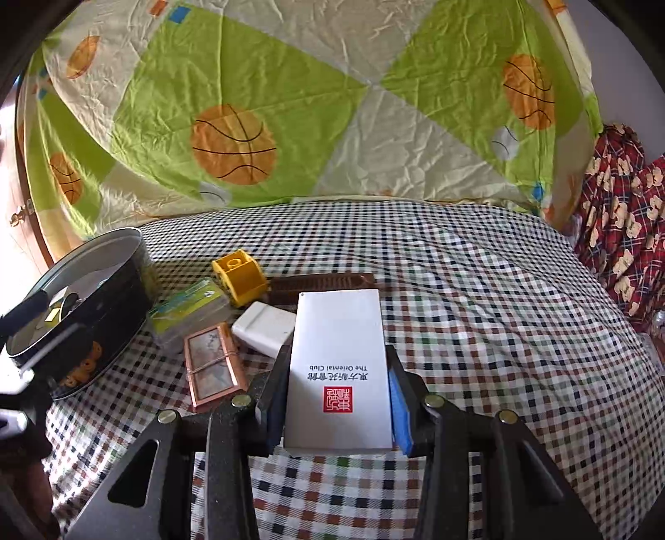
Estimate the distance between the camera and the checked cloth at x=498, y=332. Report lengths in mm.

About 188 mm

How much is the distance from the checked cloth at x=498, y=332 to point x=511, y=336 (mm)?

About 13 mm

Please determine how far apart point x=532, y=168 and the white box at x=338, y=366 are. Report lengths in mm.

About 520 mm

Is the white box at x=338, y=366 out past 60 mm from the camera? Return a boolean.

True

